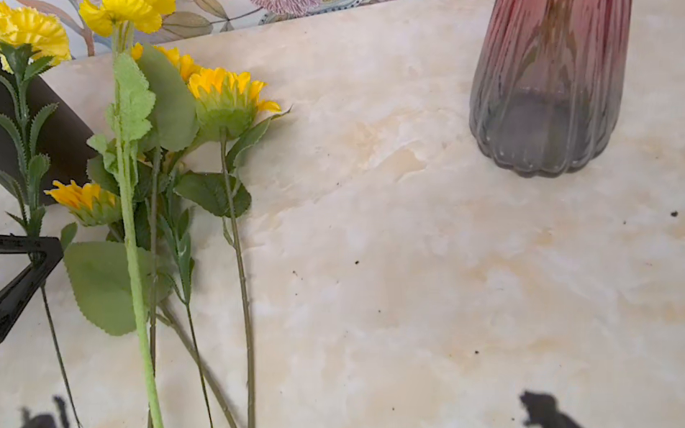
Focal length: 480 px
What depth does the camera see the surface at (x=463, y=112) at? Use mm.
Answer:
Close to 439 mm.
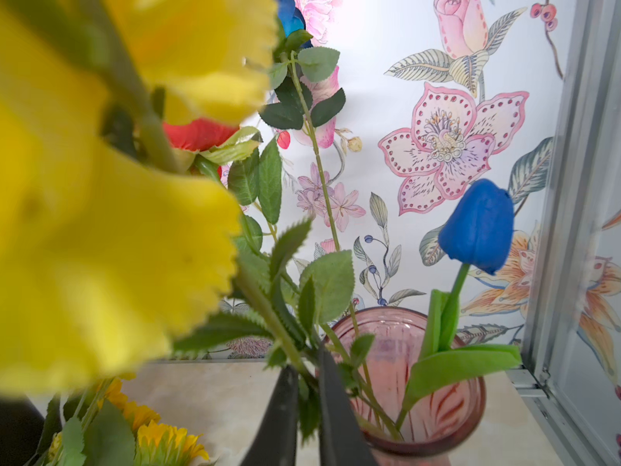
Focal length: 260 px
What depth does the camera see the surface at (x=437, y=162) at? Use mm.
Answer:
Close to 338 mm.
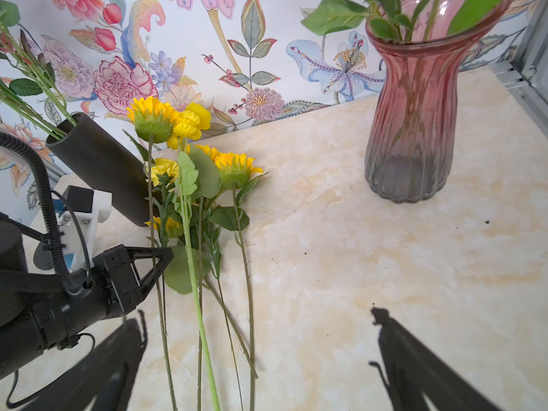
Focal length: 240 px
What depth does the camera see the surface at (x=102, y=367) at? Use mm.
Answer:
Close to 72 mm.
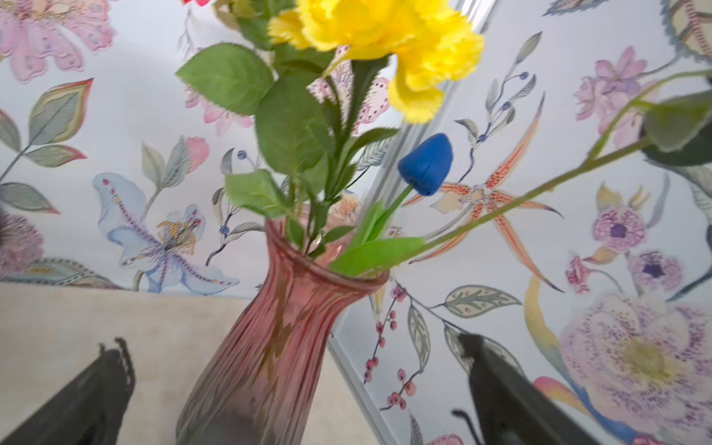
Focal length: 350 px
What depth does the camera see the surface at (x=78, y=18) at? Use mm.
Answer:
Close to 272 mm.
